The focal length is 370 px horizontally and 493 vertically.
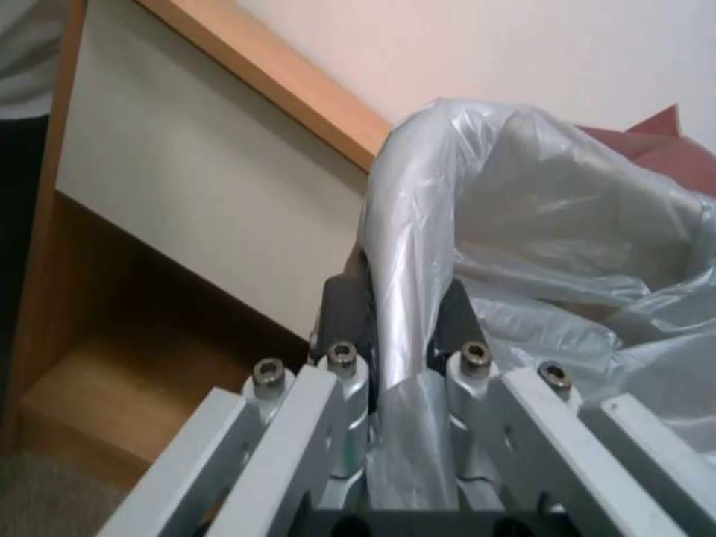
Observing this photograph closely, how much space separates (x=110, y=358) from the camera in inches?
19.05

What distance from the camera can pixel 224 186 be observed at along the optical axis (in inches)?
12.24

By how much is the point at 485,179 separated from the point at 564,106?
0.599 metres

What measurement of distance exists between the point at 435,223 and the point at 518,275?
63mm

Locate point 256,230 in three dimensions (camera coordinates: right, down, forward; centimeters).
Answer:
(-9.0, -2.5, 32.5)

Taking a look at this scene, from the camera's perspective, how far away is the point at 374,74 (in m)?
0.603

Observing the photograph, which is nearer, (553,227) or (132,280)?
(553,227)

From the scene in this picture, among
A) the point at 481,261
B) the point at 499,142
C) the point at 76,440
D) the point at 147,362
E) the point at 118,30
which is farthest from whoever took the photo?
the point at 147,362

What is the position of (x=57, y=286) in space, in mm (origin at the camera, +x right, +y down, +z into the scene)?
(-320, 16, 383)

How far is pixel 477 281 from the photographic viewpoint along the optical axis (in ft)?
0.521

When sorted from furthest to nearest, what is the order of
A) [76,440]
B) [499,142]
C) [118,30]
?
[76,440]
[118,30]
[499,142]

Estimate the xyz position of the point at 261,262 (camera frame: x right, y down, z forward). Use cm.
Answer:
(-8.9, -0.4, 33.5)

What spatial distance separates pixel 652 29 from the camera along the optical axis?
58.0 centimetres

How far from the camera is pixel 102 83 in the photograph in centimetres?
28.8

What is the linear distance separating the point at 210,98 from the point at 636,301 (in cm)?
29.5

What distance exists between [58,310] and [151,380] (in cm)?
13.2

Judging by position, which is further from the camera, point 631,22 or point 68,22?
point 631,22

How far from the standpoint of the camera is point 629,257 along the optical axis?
0.150m

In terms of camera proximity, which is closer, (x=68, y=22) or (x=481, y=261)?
(x=481, y=261)

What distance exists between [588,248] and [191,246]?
30.2cm

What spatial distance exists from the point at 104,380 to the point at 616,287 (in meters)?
0.541

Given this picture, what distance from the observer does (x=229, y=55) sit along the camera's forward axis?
260 mm

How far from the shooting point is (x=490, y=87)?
1.998 feet
